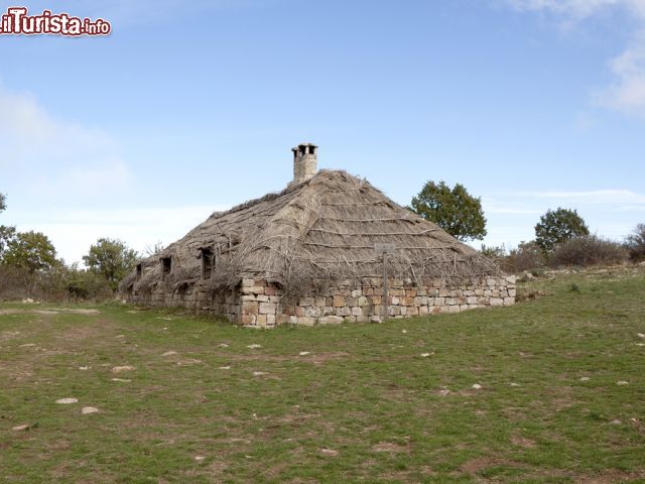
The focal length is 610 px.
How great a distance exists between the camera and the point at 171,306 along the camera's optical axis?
25.6 m

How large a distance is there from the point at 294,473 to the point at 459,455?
1910 millimetres

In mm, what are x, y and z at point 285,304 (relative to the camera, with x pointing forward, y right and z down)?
(18906, -1146, 1932)

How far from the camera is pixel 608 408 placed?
8547 mm

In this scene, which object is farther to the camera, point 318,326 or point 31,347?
point 318,326

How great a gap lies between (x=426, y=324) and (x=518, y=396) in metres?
8.69

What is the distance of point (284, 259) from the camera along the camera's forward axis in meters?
19.1

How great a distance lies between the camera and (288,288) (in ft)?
61.3

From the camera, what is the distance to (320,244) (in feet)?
66.3

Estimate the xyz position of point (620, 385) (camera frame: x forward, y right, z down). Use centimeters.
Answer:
(973, 478, 230)

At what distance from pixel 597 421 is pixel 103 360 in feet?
31.7

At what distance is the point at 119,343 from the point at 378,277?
27.8 ft

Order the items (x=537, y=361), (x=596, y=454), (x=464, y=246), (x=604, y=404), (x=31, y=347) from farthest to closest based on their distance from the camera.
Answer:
(x=464, y=246)
(x=31, y=347)
(x=537, y=361)
(x=604, y=404)
(x=596, y=454)

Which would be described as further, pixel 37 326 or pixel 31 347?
pixel 37 326

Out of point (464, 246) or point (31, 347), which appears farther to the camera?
point (464, 246)

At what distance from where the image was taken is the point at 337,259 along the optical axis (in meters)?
19.8

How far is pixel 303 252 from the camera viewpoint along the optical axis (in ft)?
64.4

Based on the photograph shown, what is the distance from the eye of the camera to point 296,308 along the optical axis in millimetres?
18984

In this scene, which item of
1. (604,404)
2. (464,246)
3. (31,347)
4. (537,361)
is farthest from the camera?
(464,246)

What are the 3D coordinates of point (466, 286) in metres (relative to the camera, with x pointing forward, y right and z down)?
(21.28, 5.04, 1.57)

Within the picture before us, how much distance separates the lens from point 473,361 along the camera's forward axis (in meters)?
12.2

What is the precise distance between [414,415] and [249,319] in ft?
34.2

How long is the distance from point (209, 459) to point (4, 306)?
19.8m
